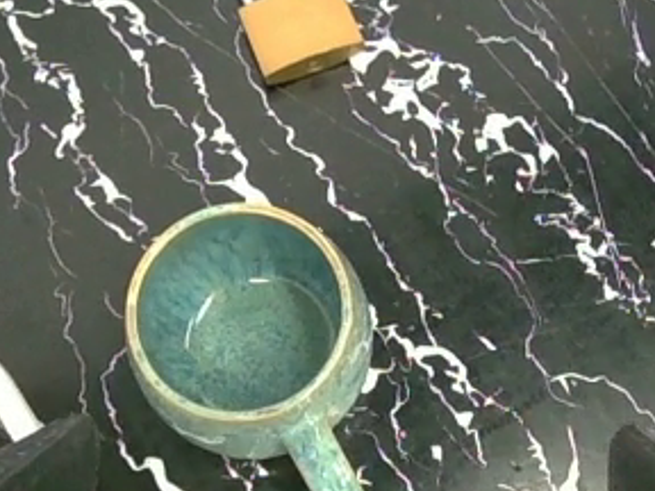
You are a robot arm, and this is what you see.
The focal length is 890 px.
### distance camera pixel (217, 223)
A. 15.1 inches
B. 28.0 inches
A

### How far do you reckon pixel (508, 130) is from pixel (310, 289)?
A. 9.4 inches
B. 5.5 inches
B

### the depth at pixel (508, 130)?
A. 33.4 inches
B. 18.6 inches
B

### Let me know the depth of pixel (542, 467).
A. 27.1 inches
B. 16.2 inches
B

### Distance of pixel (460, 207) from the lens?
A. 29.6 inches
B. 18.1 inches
B

